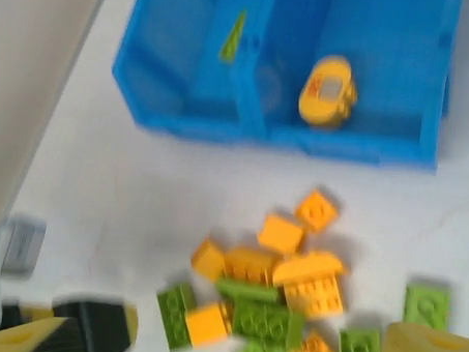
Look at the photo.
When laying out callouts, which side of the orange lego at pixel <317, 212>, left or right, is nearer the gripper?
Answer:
left
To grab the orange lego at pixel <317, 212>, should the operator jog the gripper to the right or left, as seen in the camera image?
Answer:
right
